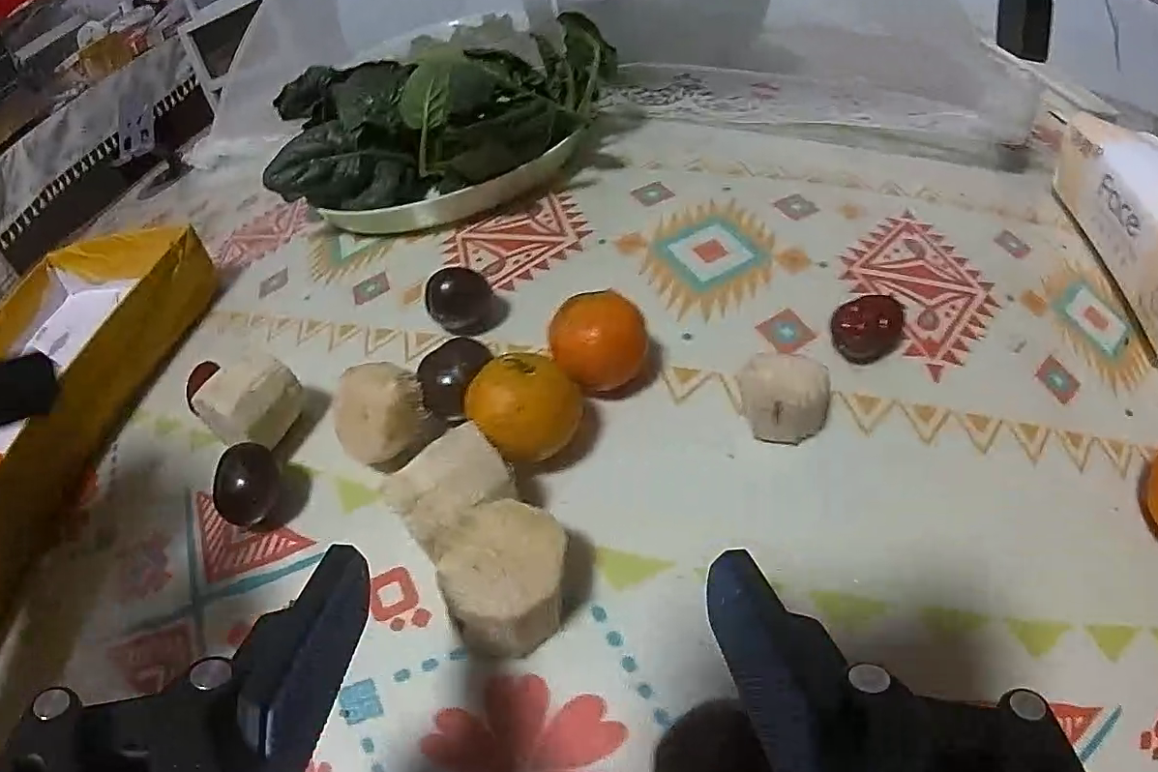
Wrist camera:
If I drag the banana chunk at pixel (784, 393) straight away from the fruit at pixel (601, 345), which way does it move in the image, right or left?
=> right
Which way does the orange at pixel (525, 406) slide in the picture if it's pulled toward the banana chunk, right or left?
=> right
